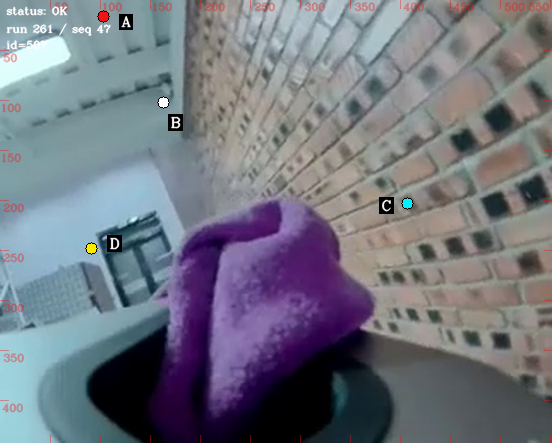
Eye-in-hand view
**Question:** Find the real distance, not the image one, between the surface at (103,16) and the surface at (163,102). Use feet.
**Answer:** 2.9 ft

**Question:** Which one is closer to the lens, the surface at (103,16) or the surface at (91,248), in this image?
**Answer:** the surface at (103,16)

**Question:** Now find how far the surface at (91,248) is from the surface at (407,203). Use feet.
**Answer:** 19.0 ft

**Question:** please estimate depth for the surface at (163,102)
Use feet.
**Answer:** 6.2 ft

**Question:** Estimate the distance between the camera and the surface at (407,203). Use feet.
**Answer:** 1.9 ft

